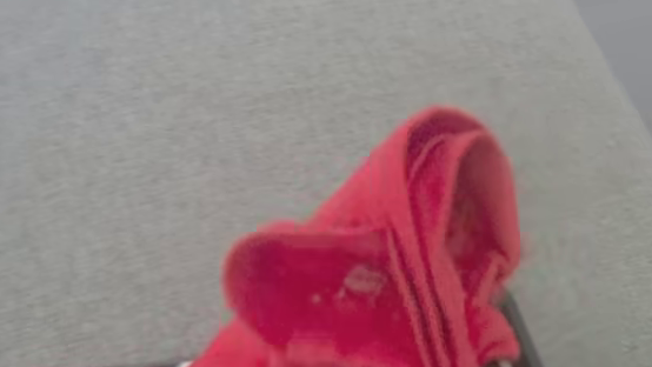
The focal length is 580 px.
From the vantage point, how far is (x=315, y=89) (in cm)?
26.8

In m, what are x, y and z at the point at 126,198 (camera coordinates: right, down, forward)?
(-0.078, 0.006, 0.252)

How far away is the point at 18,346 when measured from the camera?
0.226m

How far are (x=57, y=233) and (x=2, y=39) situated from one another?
4.84 inches

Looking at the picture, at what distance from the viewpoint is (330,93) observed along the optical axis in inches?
10.42

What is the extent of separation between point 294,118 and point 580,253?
0.436 ft

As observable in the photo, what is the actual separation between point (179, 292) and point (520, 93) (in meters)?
0.159

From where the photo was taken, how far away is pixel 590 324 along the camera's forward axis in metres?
0.190

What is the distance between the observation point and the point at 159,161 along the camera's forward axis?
25.9cm

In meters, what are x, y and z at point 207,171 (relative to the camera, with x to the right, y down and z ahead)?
(-0.047, -0.005, 0.252)

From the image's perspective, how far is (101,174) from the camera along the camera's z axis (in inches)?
10.22

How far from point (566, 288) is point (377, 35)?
150 millimetres

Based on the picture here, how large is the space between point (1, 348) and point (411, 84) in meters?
0.186

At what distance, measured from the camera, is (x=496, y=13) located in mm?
272

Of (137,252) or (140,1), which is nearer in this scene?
(137,252)

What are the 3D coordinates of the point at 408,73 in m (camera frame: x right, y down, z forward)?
(0.038, -0.050, 0.262)

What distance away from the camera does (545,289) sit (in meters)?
0.198

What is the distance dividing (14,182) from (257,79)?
0.107 metres

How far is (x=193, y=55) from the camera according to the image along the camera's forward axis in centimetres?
29.0
